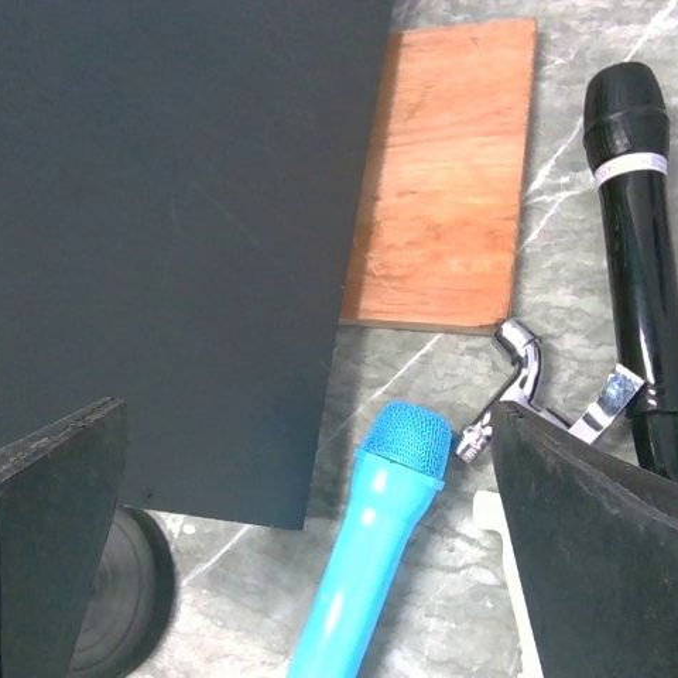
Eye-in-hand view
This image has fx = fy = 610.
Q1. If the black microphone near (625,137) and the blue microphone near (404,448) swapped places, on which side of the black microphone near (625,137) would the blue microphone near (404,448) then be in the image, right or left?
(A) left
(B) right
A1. (B) right

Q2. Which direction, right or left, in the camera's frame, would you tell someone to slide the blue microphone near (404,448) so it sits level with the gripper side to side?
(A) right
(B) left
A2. (B) left

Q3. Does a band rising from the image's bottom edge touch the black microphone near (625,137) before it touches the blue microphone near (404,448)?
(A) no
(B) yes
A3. (A) no

